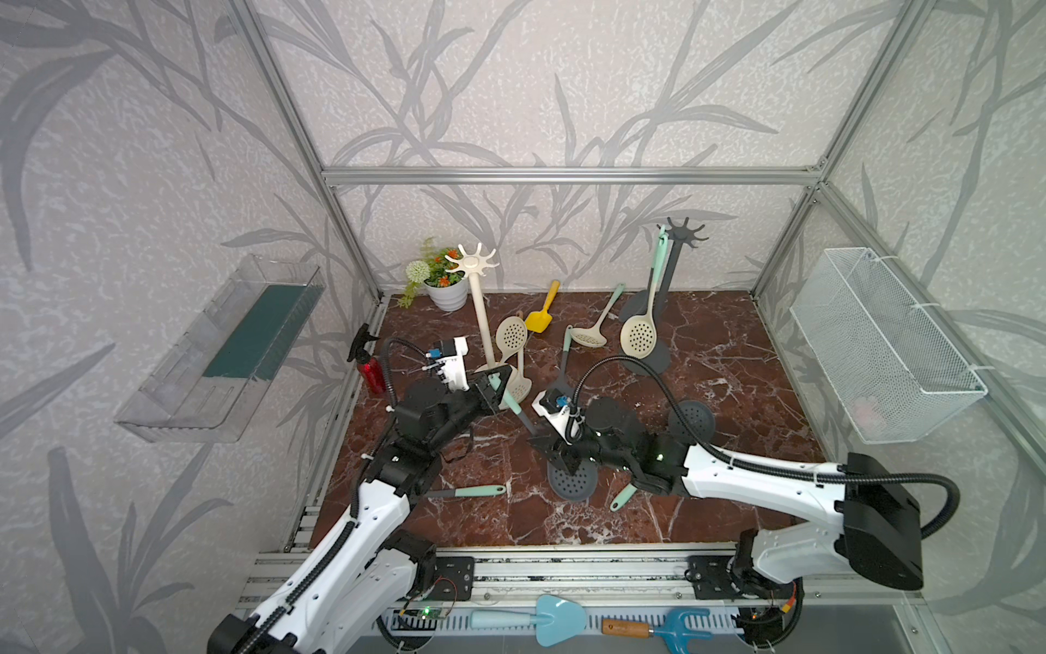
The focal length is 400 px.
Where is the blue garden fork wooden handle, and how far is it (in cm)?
(628, 628), 68.4 cm
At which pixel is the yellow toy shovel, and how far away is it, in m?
(536, 321), 1.149 m
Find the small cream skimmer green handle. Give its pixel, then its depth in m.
(593, 336), 1.114 m
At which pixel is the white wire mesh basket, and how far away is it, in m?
(906, 385), 0.618 m
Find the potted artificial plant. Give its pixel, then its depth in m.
(445, 290), 1.091 m
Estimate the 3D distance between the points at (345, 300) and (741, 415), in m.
1.078
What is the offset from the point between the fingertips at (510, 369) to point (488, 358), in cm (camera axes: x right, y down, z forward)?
-6.8, -0.7, 18.1
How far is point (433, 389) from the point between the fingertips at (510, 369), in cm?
19.4
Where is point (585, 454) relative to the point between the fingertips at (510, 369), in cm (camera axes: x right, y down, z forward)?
13.0, 12.5, -9.7
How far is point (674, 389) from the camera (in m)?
1.017
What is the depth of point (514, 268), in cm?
121.0
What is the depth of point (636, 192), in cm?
102.0
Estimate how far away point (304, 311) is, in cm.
71.9
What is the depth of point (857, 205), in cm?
88.6
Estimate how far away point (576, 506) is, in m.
0.836
